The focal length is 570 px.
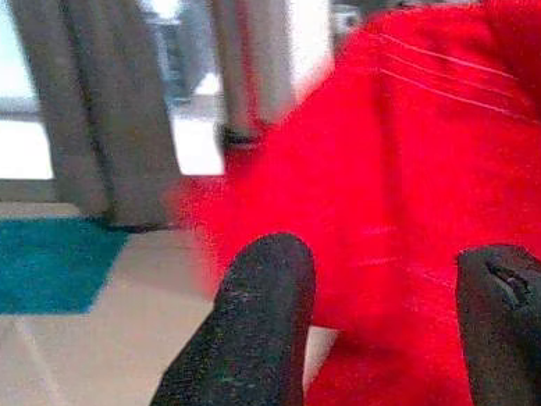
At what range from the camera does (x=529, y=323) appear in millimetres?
66

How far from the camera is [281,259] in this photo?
0.08 m

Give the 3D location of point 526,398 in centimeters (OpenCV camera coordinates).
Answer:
(3.0, 2.3, 6.3)

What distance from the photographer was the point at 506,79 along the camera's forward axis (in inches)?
6.95

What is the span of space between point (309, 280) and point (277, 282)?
0.01m

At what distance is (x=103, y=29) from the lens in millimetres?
1087

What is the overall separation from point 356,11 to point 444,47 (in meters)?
0.73

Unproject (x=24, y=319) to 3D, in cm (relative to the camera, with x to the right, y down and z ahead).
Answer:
(-50.2, 24.1, 121.5)

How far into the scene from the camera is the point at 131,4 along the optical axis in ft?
3.54

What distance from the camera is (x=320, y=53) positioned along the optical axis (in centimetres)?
84.9

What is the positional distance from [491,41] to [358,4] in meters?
0.77

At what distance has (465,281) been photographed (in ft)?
0.29

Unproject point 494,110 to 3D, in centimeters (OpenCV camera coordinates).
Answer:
(7.4, -3.1, 17.9)

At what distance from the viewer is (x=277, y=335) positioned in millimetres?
68

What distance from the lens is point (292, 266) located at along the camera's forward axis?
8.3 centimetres
